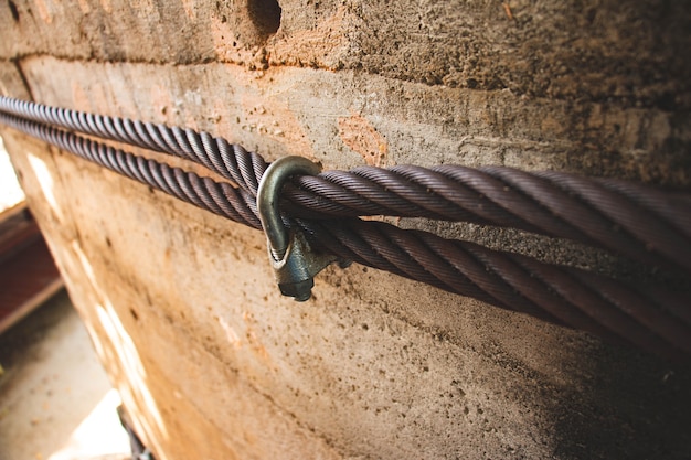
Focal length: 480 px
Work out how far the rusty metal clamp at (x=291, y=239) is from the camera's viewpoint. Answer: Estimated at 27.1 centimeters.
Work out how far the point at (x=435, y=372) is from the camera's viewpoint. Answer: Estimated at 33.4 centimeters.
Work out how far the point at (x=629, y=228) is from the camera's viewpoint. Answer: Estimated at 19.1 centimeters.
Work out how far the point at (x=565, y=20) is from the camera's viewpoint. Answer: Estimated at 22.0 centimeters.
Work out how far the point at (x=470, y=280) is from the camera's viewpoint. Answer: Estimated at 23.1 centimeters.
